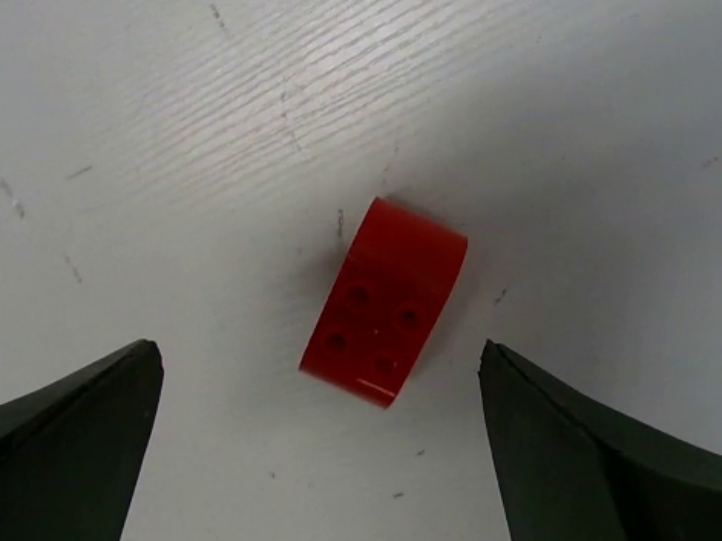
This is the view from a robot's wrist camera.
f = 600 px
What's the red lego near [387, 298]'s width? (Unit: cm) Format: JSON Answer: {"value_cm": 3}
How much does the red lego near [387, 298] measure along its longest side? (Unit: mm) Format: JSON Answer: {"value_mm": 57}
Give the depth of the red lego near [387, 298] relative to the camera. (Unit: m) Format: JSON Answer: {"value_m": 0.17}
